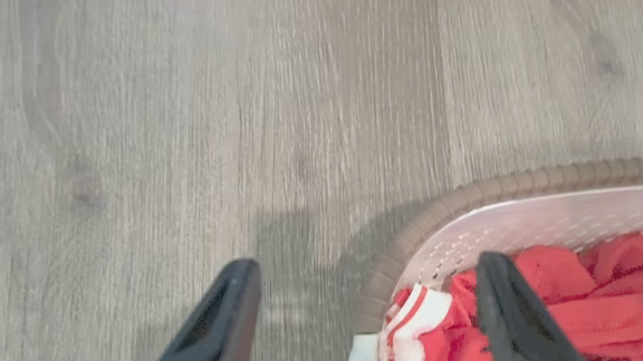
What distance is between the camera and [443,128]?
14.67 inches

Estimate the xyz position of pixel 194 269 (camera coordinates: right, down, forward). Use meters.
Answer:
(-0.078, 0.056, 0.350)

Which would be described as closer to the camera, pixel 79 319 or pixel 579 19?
pixel 79 319

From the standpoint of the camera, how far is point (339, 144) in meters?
0.370

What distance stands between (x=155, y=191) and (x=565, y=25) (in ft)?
1.024

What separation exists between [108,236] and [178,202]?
0.047m

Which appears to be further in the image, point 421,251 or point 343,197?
point 343,197

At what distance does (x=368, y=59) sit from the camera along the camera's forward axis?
0.384m

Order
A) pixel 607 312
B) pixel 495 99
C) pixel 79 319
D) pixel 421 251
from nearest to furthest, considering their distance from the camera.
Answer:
pixel 421 251 → pixel 607 312 → pixel 79 319 → pixel 495 99

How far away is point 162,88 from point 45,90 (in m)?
0.076

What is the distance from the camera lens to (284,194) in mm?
361

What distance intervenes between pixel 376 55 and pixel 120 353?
254 millimetres

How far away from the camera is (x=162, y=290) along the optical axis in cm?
34.7

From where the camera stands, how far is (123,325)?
0.342 meters

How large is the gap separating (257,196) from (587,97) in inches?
9.62

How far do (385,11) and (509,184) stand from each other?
0.709 feet

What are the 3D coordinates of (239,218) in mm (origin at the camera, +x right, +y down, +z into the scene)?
(-52, 25, 357)

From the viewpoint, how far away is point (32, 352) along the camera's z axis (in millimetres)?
340

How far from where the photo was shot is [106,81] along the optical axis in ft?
1.253

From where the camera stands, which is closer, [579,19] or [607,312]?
[607,312]

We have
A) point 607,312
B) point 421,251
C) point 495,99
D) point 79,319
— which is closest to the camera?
point 421,251

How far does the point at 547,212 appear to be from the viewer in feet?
0.775

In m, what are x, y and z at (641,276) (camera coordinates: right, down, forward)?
(0.171, 0.052, 0.273)
